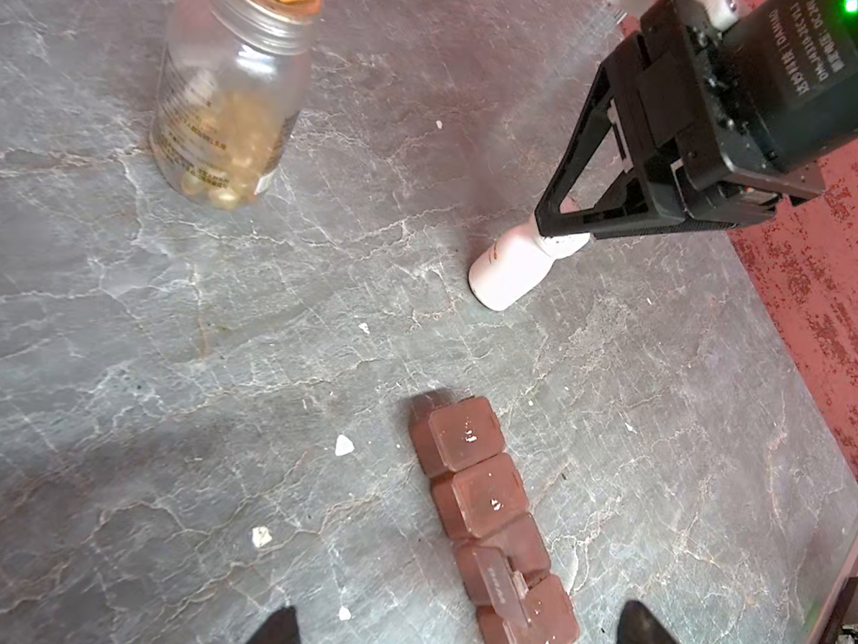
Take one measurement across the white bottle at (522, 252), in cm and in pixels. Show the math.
True span ≈ 3.2 cm
Opposite edges: (505, 233), (543, 277)
Span in pixels = √((543 − 505)² + (277 − 233)²) = 58 px
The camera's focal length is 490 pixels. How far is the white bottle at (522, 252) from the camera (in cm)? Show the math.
Distance from the camera = focal length × true span ÷ span in pixels = 490 × 3.2 ÷ 58 = 27.0 cm
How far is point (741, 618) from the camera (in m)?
0.341
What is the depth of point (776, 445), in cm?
47.9
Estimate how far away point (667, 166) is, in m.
0.189
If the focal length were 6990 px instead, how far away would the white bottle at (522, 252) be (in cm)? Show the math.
Distance from the camera = focal length × true span ÷ span in pixels = 6990 × 3.2 ÷ 58 = 385.7 cm
